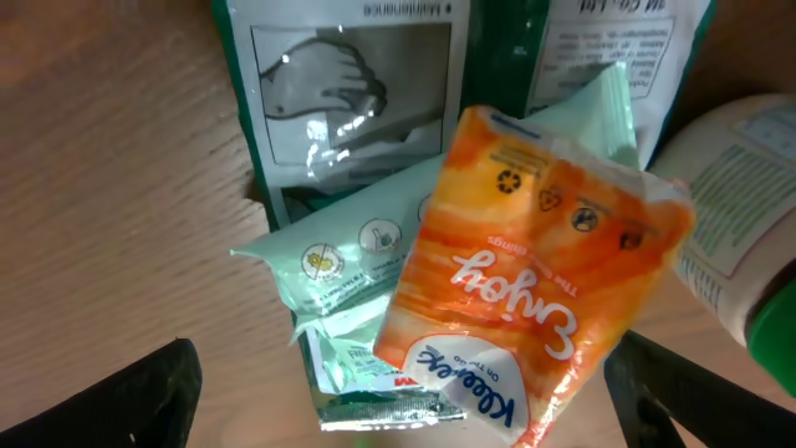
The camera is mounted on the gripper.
Between the green-and-white pack at (348,75) and the white bottle at (734,187), which object is the farther one from the gripper's fingertips? the white bottle
To reach the white bottle at (734,187), does the orange Kleenex packet at (535,274) need to go left or right, judging by the image? right
To head to the orange Kleenex packet at (535,274), should the green-and-white pack at (348,75) move down or up in the image? down
Look at the pale green sachet at (361,249): is the white bottle at (734,187) to its left or its right in the photo? right
The pale green sachet at (361,249) doesn't move. Which direction in the frame, up or down, does the green-and-white pack at (348,75) have to travel to reach it? down
